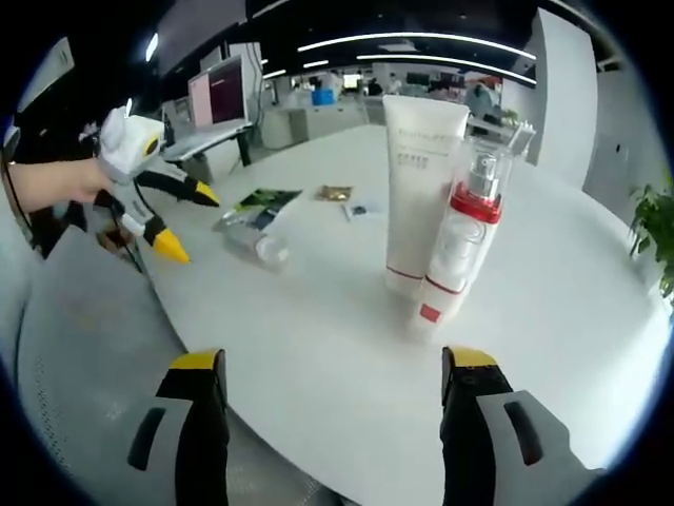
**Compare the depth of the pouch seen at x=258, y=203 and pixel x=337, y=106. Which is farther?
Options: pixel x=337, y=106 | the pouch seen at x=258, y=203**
pixel x=337, y=106

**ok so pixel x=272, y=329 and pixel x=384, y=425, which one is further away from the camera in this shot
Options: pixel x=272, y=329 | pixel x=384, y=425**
pixel x=272, y=329

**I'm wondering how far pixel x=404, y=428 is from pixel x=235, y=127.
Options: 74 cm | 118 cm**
74 cm

